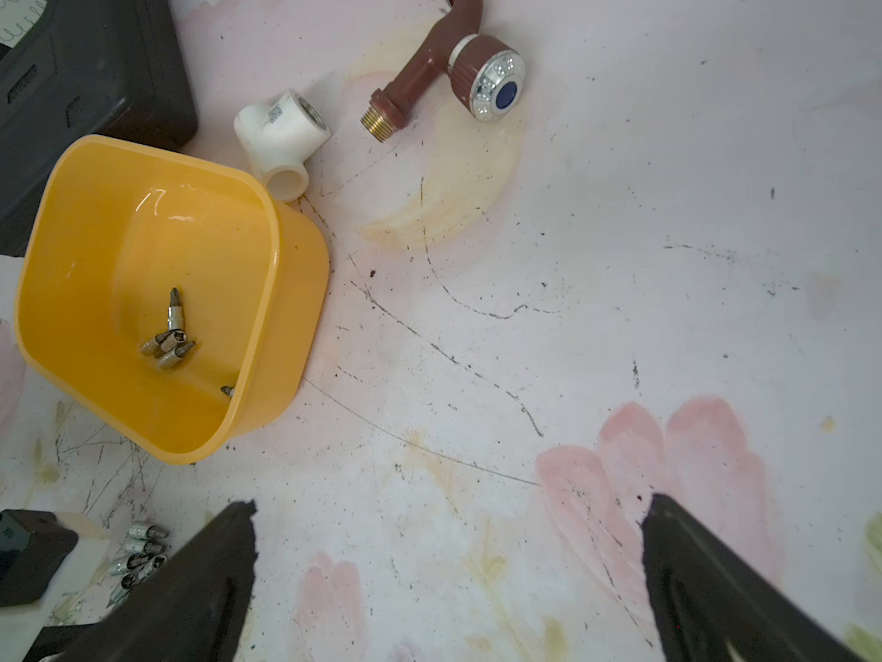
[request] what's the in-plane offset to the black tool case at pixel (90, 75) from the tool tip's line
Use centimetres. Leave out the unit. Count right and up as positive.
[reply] -27.2, 8.0
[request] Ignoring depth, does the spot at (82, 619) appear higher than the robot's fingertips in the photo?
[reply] no
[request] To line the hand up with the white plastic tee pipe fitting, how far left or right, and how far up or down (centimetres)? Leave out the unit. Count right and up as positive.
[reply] -10.9, 4.9
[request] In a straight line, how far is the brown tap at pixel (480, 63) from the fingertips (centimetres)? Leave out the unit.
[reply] 20.7
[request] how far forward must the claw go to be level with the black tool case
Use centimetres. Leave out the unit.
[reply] 28.2
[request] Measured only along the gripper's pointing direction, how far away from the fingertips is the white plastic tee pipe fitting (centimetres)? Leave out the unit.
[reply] 22.5
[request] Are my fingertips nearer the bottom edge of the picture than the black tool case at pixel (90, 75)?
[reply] yes
